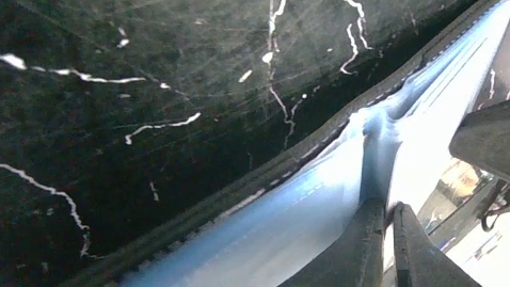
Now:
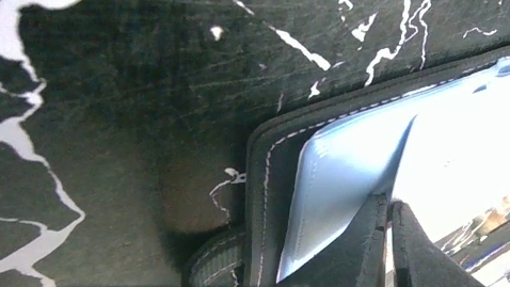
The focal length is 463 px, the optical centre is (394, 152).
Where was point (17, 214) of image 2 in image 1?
out of view
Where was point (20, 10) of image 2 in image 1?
out of view
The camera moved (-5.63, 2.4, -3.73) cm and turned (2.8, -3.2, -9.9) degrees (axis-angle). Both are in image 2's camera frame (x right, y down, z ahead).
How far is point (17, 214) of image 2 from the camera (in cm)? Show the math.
Match in image 1: out of view, so can't triangulate
Depth by eye ~ 7.5 cm
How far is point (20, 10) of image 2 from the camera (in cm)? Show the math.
Match in image 1: out of view, so can't triangulate
Depth by eye ~ 5.2 cm
